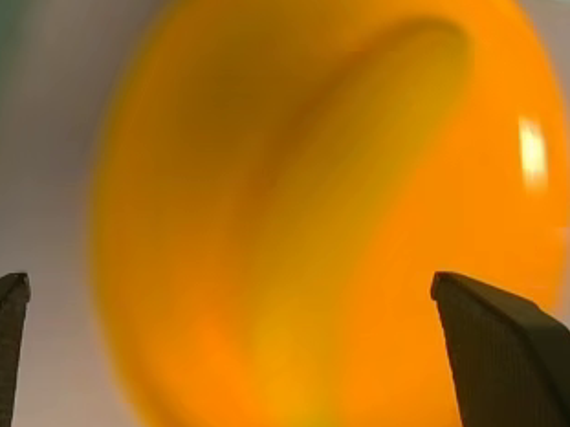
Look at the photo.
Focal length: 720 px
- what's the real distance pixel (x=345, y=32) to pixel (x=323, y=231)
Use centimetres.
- 6.6 cm or so.
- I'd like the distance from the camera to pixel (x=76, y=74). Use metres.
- The depth is 0.204 m.
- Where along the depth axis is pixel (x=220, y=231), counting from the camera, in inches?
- Somewhere near 9.0 in.
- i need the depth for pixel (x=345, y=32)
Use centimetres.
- 24.5 cm or so.
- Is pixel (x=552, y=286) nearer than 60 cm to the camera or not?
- yes
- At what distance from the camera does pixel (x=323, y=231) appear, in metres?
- Close to 0.245 m.
